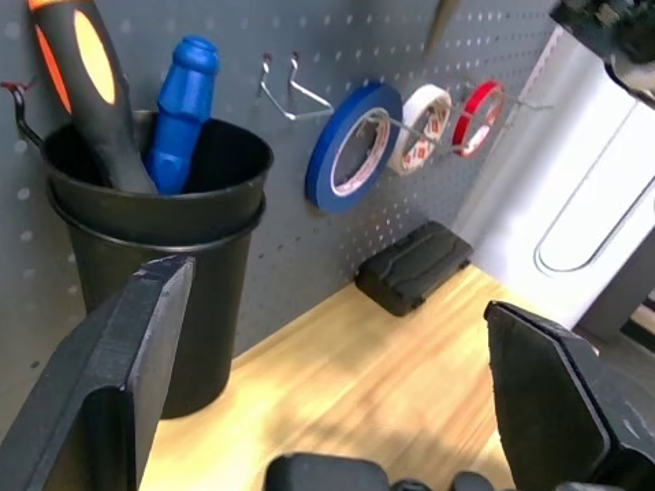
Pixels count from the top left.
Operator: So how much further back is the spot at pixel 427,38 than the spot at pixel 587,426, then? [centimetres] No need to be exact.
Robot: 38 centimetres
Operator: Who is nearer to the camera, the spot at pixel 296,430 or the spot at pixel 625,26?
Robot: The spot at pixel 625,26
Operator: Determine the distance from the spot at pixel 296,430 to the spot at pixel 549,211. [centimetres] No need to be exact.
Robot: 71 centimetres
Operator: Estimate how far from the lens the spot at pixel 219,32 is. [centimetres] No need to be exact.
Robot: 29 centimetres
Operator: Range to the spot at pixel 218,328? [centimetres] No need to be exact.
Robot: 23 centimetres
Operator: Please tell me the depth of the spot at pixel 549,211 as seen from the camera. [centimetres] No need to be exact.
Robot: 100 centimetres
